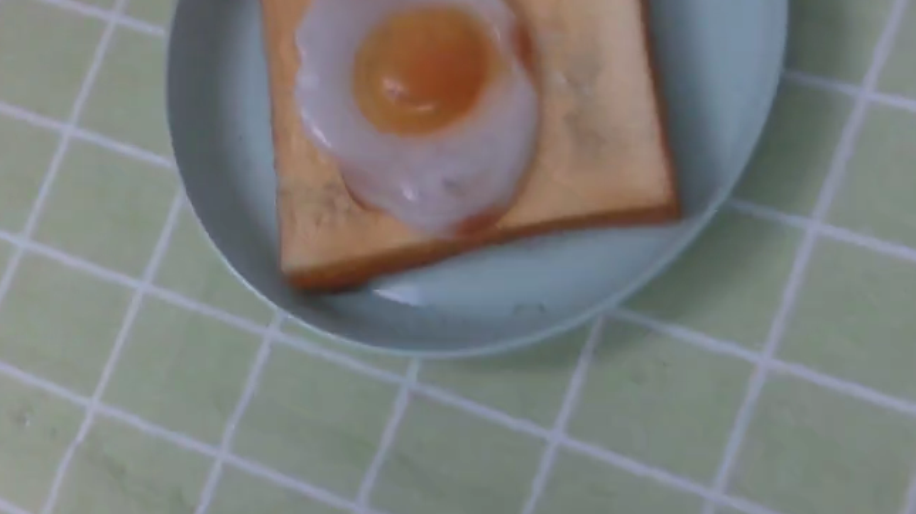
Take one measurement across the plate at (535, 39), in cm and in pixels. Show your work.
Physical span ≈ 18.5 cm
Edge pixels: (168, 78), (785, 13)
Span in the image = √((785 − 168)² + (78 − 13)²) = 620 px
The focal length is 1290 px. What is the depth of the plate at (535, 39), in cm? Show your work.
Distance from the camera = focal length × physical span / span in the image = 1290 × 18.5 / 620 = 38.5 cm
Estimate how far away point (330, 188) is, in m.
0.370
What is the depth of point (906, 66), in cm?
35.3
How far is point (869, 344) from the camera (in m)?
0.344
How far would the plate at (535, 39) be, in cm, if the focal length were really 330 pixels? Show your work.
Distance from the camera = focal length × physical span / span in the image = 330 × 18.5 / 620 = 9.8 cm
